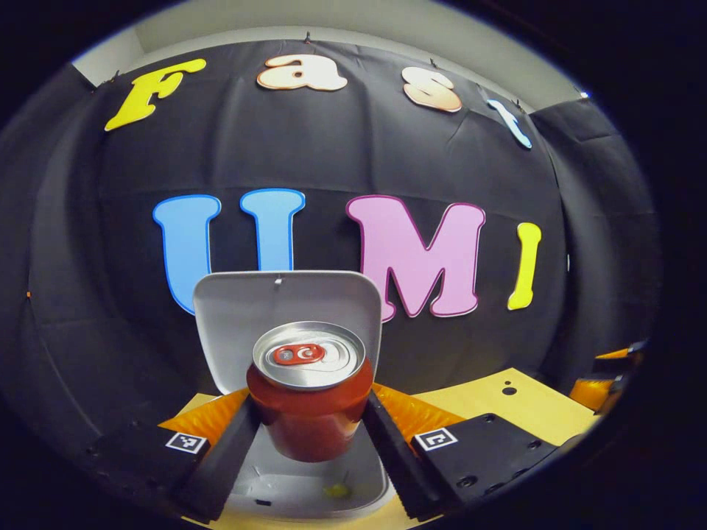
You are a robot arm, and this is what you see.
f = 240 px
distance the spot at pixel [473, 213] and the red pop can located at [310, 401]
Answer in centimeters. 58.7 centimetres
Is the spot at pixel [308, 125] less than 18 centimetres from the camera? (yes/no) no
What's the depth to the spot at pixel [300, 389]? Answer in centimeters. 8.5 centimetres
